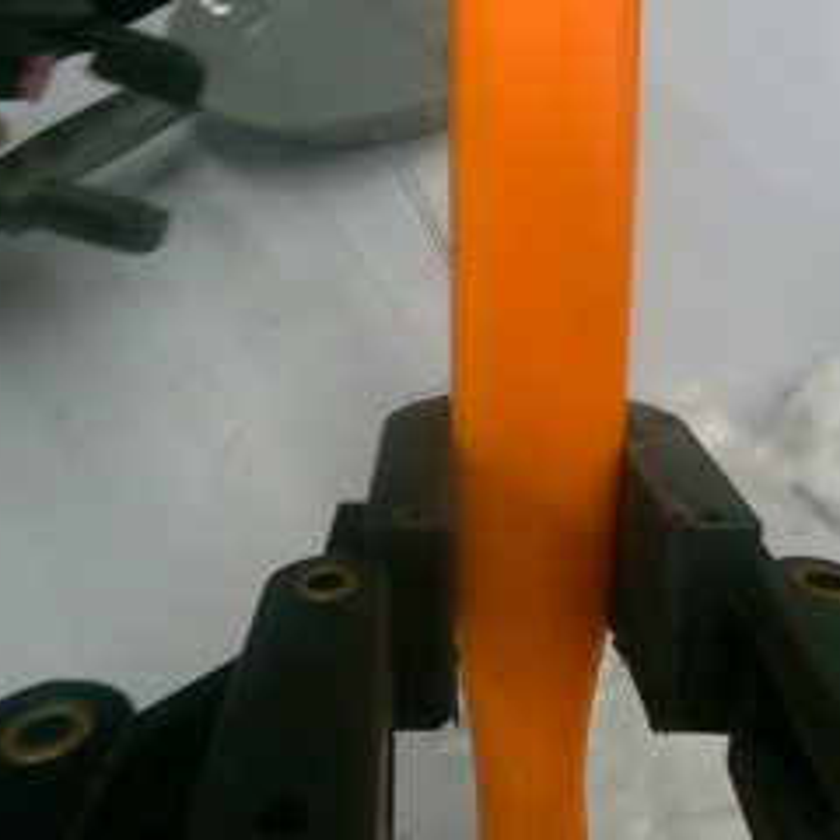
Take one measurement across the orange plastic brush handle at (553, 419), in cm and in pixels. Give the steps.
Real size: about 2.1 cm
Opposite edges: (453, 419), (624, 419)
Size in pixels = 624 - 453 = 171 px
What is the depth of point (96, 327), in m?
0.328
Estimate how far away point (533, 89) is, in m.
0.082
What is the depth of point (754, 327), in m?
0.268
